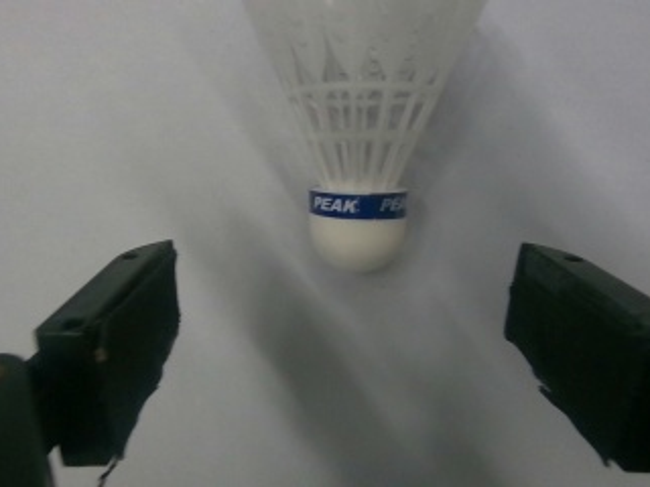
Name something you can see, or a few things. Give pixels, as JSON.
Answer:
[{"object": "blue band", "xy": [358, 205]}]

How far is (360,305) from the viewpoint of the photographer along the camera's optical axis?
13.1 centimetres

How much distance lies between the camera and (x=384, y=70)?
93mm

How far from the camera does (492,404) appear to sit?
13.1cm

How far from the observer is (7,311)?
127mm

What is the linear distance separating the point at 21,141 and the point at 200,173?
5.7cm

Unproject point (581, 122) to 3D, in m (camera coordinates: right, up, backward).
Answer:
(0.076, 0.036, -0.134)

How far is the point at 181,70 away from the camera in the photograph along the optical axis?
13.1 cm

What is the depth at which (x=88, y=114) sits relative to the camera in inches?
5.12

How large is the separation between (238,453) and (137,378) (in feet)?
0.225

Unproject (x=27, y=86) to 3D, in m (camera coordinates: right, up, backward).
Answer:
(-0.092, 0.049, -0.130)

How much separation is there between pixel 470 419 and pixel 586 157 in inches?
3.30

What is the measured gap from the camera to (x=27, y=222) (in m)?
0.128

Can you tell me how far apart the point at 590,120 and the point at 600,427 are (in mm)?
98

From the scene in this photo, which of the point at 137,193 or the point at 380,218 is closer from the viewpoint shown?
the point at 380,218

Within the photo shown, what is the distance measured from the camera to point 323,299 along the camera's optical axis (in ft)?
0.427

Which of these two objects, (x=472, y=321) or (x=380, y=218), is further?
(x=472, y=321)
